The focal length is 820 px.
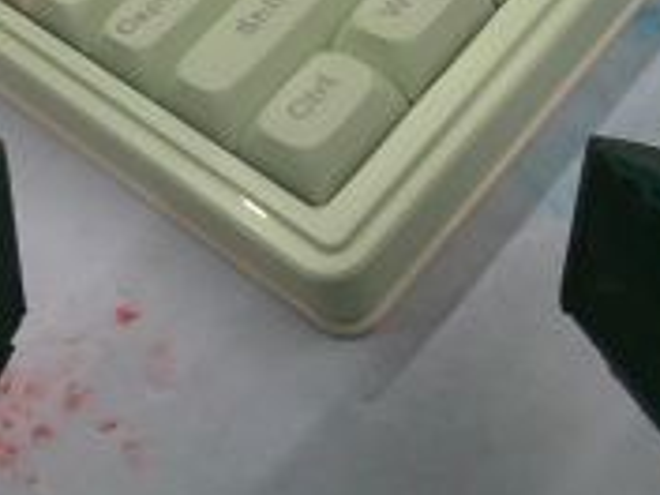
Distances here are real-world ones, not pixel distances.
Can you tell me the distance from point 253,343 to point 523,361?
0.045 meters

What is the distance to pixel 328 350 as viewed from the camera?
138 millimetres

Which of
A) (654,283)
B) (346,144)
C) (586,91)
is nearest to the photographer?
(654,283)

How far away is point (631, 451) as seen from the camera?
0.123 m

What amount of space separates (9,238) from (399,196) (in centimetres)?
5.8

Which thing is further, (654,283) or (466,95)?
(466,95)

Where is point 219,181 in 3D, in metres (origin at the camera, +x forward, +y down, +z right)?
(0.132, -0.011, -0.018)

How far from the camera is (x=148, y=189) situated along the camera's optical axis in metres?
0.152

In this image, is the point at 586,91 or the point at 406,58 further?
the point at 586,91

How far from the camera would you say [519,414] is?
0.420ft

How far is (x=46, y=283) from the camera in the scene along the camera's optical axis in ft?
0.509

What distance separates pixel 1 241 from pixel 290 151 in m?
0.045

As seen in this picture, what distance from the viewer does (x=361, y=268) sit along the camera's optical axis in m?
0.124

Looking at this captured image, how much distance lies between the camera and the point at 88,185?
6.47 inches

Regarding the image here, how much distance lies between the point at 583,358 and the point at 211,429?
0.061 metres

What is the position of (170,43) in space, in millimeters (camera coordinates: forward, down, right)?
(138, -35, -28)

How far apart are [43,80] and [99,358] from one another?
0.053 meters

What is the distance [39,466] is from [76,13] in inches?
3.20

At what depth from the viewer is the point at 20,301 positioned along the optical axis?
0.105 meters

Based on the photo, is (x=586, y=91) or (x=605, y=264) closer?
(x=605, y=264)

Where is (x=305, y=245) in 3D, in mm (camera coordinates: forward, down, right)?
(125, 0, -4)

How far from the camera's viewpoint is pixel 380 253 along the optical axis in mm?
125

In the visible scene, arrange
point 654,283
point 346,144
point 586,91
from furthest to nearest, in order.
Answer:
point 586,91, point 346,144, point 654,283
